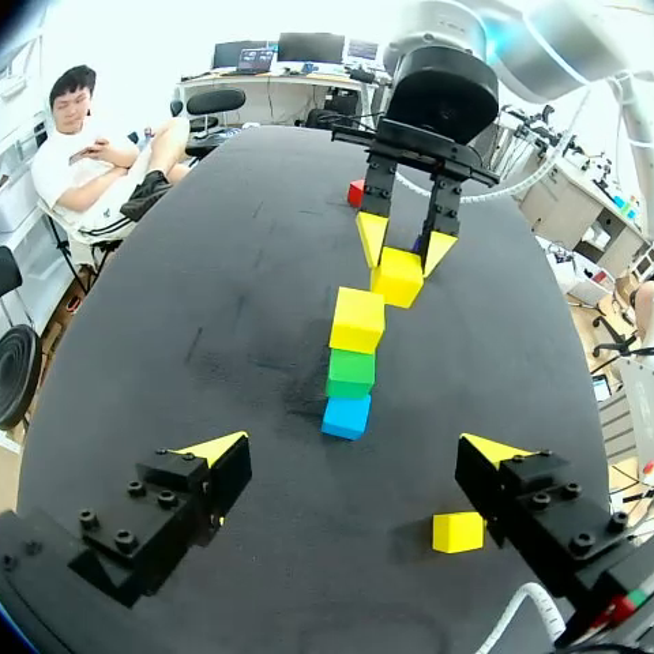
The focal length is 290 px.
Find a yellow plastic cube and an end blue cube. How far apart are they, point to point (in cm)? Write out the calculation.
Yellow plastic cube: pixel (398, 278), depth ~ 18.9 cm
End blue cube: pixel (346, 414), depth ~ 20.1 cm
Gap across the image ~ 10.2 cm
Depth gap = 20.1 - 18.9 = 1.2 cm
Straight-line distance = sqrt(gap across the image**2 + depth gap**2) = sqrt(10.2**2 + 1.2**2) = 10.3 cm
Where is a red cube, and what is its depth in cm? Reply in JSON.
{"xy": [353, 191], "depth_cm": 38.4}
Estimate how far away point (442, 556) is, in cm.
17.3
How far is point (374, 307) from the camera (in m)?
0.182
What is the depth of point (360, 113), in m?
1.795
